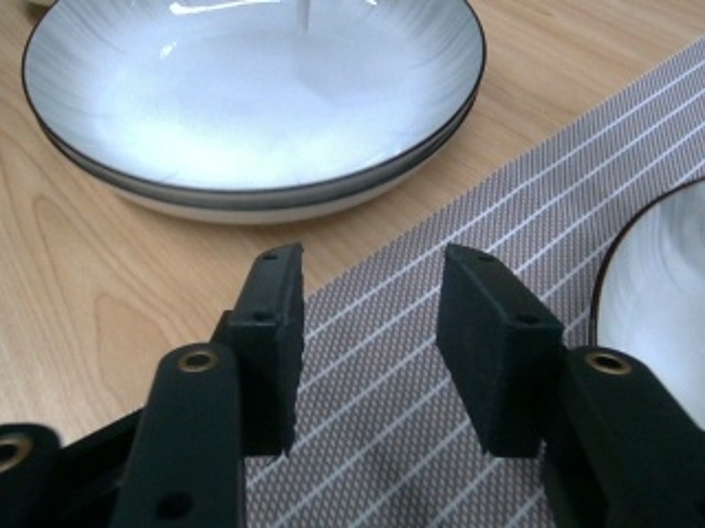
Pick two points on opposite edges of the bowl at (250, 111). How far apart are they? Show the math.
True span: about 14.7 cm
Opposite edges: (34, 111), (468, 111)
Span in the image = 468 - 34 = 434 px
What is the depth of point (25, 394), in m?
0.14
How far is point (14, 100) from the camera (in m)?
0.23
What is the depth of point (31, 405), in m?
0.14
